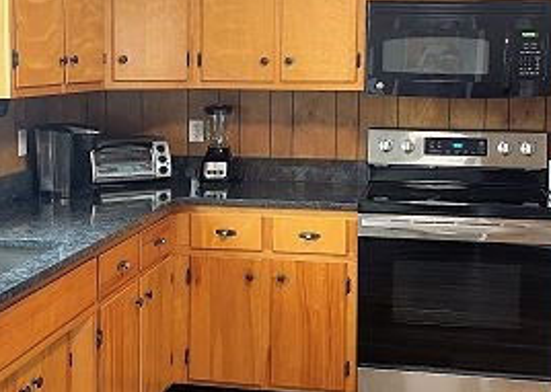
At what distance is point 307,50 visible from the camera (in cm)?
408

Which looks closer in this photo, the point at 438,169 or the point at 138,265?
the point at 138,265

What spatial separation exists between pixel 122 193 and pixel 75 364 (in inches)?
46.2

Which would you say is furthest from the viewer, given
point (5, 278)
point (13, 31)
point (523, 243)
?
point (523, 243)

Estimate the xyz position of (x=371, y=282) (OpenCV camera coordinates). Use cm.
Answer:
(37, 33, 384)

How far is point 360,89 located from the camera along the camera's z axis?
13.3 ft

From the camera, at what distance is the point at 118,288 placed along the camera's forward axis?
328 centimetres

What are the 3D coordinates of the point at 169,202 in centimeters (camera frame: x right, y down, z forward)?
(-42, 2, 382)

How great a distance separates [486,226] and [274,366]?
1.02m

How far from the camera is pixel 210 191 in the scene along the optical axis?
4.04m

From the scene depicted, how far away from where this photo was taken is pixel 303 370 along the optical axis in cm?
397

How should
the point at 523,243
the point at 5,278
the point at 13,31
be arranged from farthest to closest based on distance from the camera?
the point at 523,243, the point at 13,31, the point at 5,278

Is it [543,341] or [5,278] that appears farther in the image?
[543,341]

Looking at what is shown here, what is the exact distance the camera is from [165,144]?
4249 mm

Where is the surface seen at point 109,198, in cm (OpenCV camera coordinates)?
(-67, 1, 390)

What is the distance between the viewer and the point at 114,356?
3.29 m

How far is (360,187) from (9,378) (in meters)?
2.18

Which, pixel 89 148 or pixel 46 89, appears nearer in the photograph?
pixel 46 89

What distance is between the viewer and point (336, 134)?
4.36 metres

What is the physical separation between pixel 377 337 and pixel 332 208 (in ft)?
1.77

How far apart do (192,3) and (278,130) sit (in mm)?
720

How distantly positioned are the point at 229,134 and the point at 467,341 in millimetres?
1421

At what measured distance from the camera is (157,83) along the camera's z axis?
13.3ft
